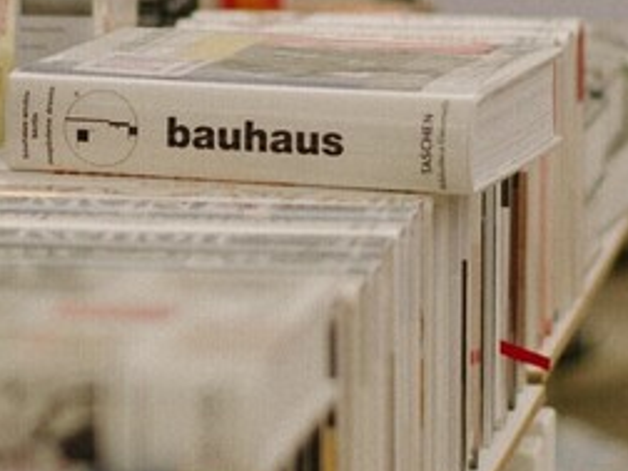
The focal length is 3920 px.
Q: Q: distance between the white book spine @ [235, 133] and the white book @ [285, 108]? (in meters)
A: Roughly 0.027m.
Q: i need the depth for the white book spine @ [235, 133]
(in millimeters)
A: It's roughly 1867mm from the lens.
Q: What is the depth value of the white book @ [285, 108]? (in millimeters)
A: Maybe 1859mm.
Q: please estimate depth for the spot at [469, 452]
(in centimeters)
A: 194.5cm, roughly.
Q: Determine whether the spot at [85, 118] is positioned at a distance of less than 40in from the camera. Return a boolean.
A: False
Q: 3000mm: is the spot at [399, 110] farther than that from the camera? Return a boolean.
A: False
